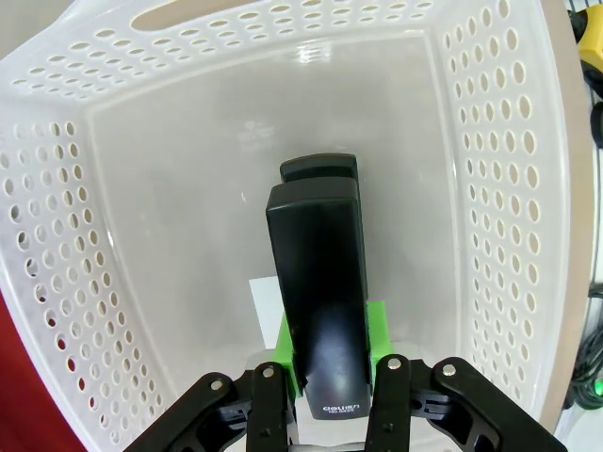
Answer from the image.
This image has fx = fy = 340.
Which one is more in the foreground, point (578, 259) or point (61, 304)? Answer: point (61, 304)
Camera distance of point (283, 151)? Answer: 6.1 inches
How far back from the lens is point (189, 27)? Answer: 4.2 inches
Determine whether the stapler at (319, 283) is positioned at a distance of less than 10 inches from the camera. Answer: yes
Nearer to camera: point (526, 299), or point (148, 241)? Answer: point (526, 299)
Please tell me the depth of point (83, 229) as seen from the camera. Answer: 6.0 inches
